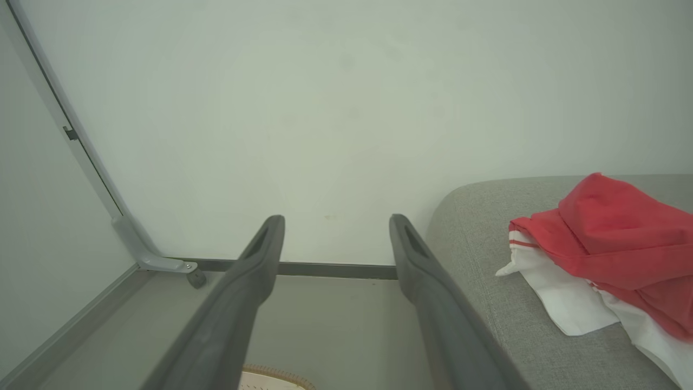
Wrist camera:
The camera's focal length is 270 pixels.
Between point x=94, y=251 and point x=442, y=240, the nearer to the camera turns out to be point x=442, y=240.
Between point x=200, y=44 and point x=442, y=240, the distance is 0.579m.
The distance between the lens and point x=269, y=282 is 0.089m.
